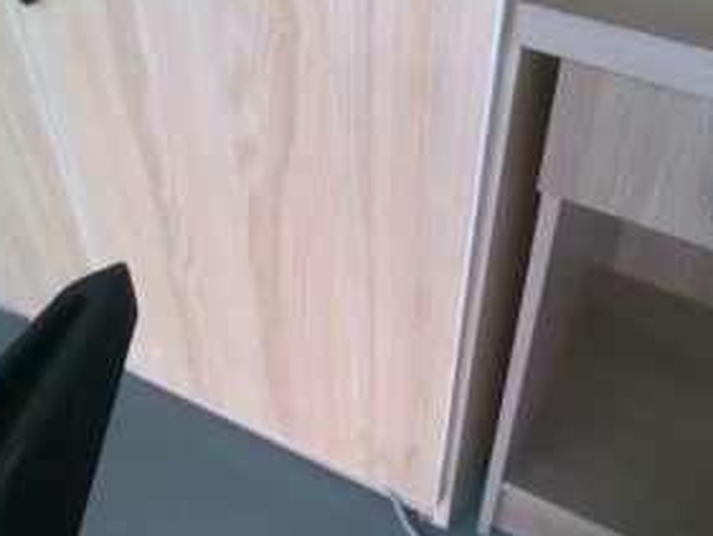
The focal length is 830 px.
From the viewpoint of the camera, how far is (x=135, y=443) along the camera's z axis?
108.9 centimetres

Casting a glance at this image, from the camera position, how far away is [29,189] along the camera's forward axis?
889 millimetres

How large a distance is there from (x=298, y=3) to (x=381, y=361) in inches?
13.96

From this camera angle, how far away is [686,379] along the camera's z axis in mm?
1002

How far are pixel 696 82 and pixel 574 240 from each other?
9.10 inches

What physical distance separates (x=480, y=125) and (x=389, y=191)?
105 mm

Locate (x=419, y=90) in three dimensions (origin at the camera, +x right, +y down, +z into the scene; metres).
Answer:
(0.045, -0.121, 0.579)

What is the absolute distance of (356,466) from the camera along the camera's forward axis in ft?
3.110

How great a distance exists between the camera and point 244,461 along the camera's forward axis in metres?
1.069

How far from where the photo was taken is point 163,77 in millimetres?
684

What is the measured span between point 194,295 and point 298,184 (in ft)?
0.792

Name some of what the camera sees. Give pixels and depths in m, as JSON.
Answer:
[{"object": "cabinet", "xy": [295, 107], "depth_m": 0.640}]

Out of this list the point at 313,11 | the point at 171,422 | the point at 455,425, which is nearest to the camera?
the point at 313,11

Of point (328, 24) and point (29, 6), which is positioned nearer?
point (328, 24)

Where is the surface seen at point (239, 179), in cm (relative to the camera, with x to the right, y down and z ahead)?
(-9.9, -7.4, 71.9)

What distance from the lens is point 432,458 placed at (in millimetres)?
865

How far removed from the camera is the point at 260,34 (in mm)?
611

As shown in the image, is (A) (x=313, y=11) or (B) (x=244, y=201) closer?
(A) (x=313, y=11)
